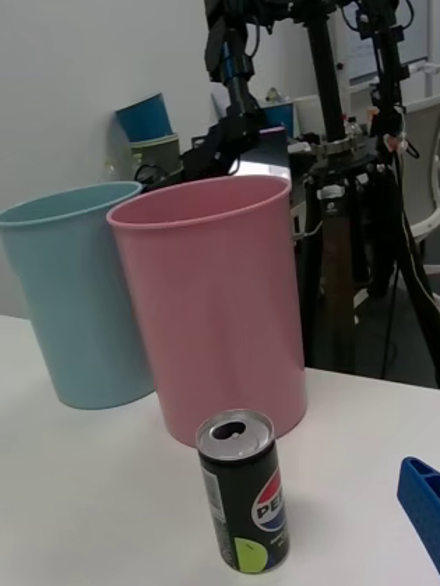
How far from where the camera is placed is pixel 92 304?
55.8 centimetres

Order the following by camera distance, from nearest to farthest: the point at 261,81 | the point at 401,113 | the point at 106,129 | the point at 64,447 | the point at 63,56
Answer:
the point at 64,447, the point at 401,113, the point at 63,56, the point at 106,129, the point at 261,81

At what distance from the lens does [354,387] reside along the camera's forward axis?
1.877 ft

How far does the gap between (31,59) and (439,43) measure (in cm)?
536.0

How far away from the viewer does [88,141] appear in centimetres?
206.4

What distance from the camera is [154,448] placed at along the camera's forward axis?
526mm

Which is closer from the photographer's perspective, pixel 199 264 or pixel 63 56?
pixel 199 264

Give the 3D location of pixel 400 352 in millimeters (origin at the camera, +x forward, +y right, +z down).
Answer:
(2276, 738, 246)

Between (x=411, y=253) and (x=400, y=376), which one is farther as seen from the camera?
(x=400, y=376)

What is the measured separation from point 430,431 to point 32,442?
395 millimetres

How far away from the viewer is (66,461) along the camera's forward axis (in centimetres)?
52.7

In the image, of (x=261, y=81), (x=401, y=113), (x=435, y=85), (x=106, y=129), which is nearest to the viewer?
(x=401, y=113)

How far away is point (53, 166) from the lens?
1.932m

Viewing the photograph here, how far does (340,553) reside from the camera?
0.378 metres

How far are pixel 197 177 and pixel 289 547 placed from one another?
1.803 feet

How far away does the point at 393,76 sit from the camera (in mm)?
950

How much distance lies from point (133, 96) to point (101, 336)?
1.879 m

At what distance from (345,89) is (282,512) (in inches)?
128.09

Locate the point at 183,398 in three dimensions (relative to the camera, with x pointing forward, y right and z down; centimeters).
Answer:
(49.2, -3.3, 9.6)

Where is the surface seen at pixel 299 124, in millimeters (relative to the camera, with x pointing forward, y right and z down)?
(2992, 421, -893)

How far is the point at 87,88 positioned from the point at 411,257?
152.6 centimetres

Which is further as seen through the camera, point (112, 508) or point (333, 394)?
point (333, 394)

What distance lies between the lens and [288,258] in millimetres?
474
